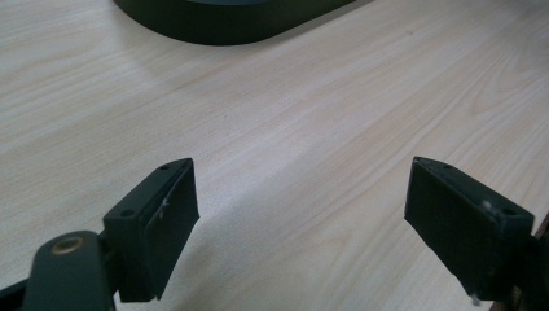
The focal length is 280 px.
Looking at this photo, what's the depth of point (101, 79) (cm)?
15.3 cm
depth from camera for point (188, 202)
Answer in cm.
9.1 cm
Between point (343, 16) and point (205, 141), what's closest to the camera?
point (205, 141)
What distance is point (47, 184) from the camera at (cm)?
12.4 cm
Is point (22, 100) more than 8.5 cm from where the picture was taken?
yep
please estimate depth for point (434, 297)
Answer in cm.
13.2 cm
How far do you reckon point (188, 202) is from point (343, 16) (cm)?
19.7 cm
